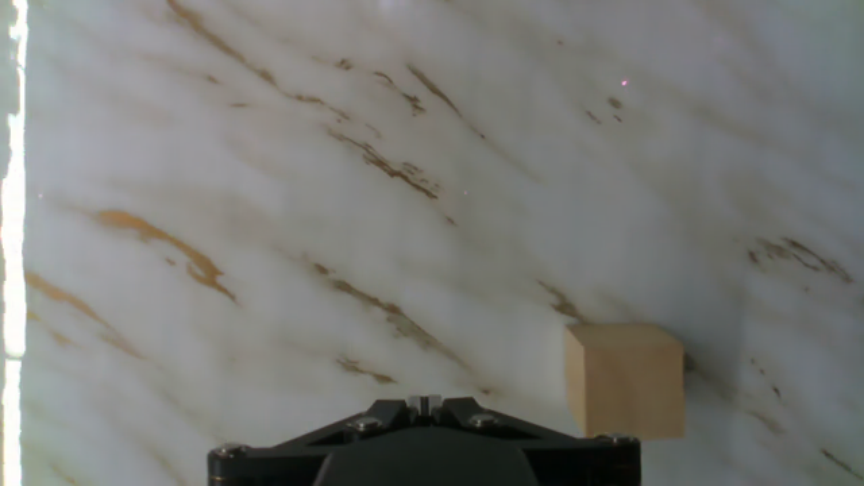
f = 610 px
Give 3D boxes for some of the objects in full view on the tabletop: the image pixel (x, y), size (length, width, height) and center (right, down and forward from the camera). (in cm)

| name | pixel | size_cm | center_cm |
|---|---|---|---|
| wooden cube | [623, 378] | [6.3, 6.0, 5.9] | [12.0, 8.5, 39.5] |

